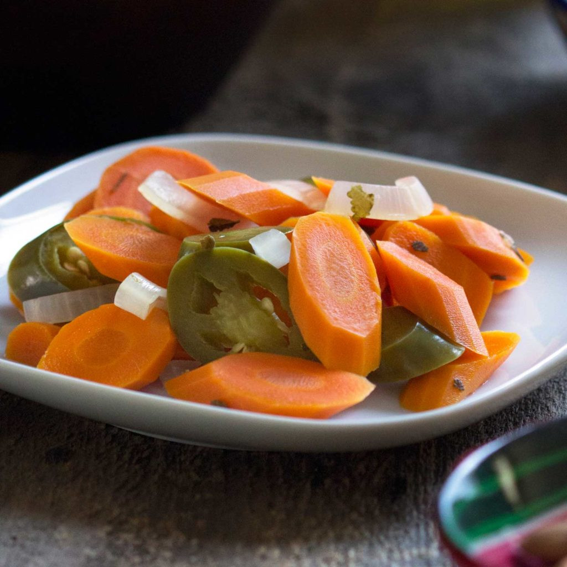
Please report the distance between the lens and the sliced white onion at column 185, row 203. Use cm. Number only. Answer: 31.9
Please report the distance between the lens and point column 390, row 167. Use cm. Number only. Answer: 38.7
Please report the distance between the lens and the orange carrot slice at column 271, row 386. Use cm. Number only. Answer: 26.5
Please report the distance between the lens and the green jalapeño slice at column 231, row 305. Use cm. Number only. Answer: 28.2
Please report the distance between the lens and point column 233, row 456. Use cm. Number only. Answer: 27.5
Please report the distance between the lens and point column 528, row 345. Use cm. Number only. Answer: 30.0
